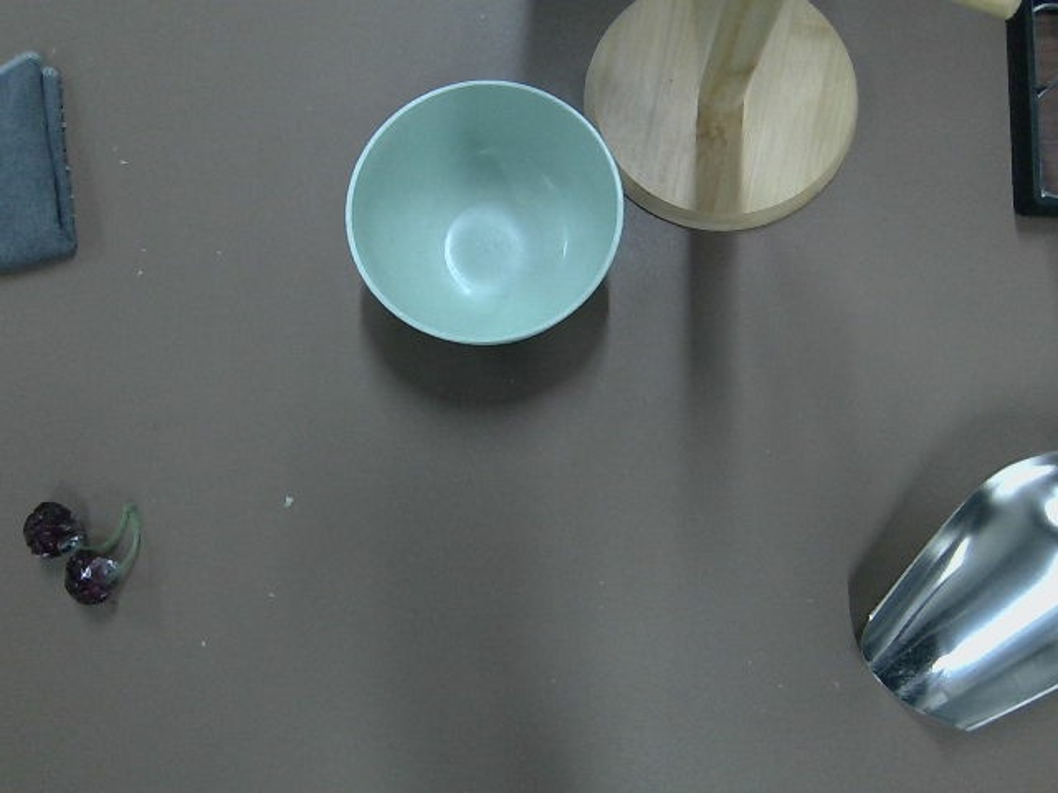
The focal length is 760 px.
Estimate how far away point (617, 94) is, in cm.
42.4
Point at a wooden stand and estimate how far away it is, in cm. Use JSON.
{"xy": [721, 99], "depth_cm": 40.6}
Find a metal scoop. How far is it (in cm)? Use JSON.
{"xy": [961, 640], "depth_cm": 36.3}
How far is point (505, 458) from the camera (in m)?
0.41
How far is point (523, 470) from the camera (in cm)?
40.3
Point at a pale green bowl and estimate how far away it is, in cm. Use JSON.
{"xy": [486, 205], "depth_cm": 41.6}
